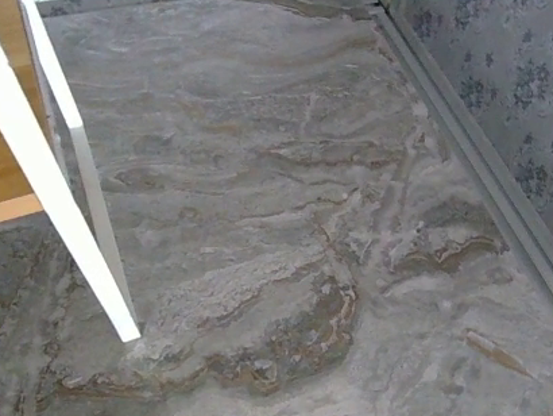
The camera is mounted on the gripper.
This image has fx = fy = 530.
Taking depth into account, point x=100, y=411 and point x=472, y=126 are 39.4 cm apart.
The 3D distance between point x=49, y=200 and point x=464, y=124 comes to 39.1 cm.
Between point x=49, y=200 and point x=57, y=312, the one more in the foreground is point x=49, y=200.
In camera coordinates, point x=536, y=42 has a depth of 45.2 cm.
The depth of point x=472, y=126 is 49.1 cm.
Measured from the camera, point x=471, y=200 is 43.0 cm away.
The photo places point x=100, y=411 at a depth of 31.7 cm.
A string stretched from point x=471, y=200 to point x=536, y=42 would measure 14.8 cm.
